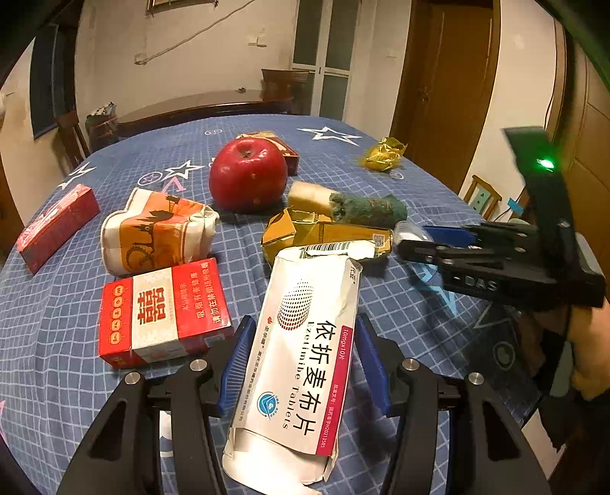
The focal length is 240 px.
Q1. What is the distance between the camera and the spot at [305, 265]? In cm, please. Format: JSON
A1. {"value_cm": 12.2}

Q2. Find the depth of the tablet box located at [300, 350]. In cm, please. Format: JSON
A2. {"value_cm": 9.4}

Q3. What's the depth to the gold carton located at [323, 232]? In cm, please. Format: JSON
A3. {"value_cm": 16.8}

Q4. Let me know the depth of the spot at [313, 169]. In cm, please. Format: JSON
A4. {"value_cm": 32.0}

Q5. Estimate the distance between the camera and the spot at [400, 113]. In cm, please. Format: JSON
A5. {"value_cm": 162.5}

